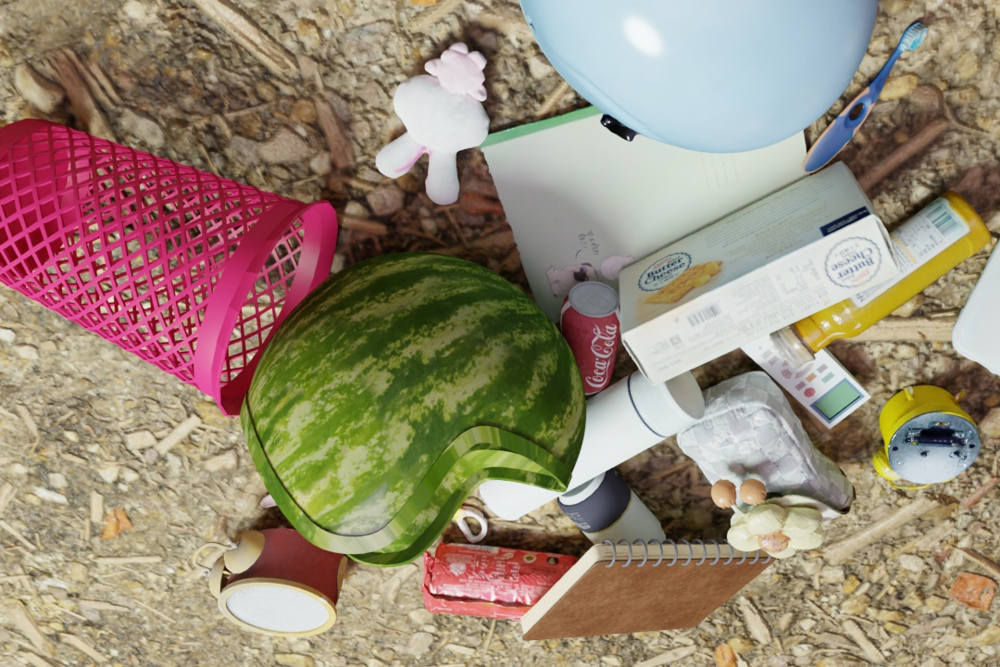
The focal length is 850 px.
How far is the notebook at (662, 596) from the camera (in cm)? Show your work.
Edge pixels: (524, 639), (773, 559)
True size: about 26.2 cm
Size in the image = sqrt((773 - 524)^2 + (639 - 559)^2) = 262 px
Distance = focal length * true size / size in the image = 850 * 26.2 / 262 = 85.0 cm
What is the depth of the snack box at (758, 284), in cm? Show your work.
Edge pixels: (620, 340), (879, 218)
True size: about 22.6 cm
Size in the image = sqrt((879 - 620)^2 + (340 - 218)^2) = 286 px
Distance = focal length * true size / size in the image = 850 * 22.6 / 286 = 67.2 cm
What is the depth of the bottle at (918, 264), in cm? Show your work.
Edge pixels: (779, 355), (977, 214)
True size: about 20.1 cm
Size in the image = sqrt((977 - 779)^2 + (355 - 214)^2) = 243 px
Distance = focal length * true size / size in the image = 850 * 20.1 / 243 = 70.3 cm
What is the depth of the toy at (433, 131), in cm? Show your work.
Edge pixels: (461, 42), (395, 179)
True size: about 11.8 cm
Size in the image = sqrt((461 - 395)^2 + (179 - 42)^2) = 152 px
Distance = focal length * true size / size in the image = 850 * 11.8 / 152 = 66.0 cm
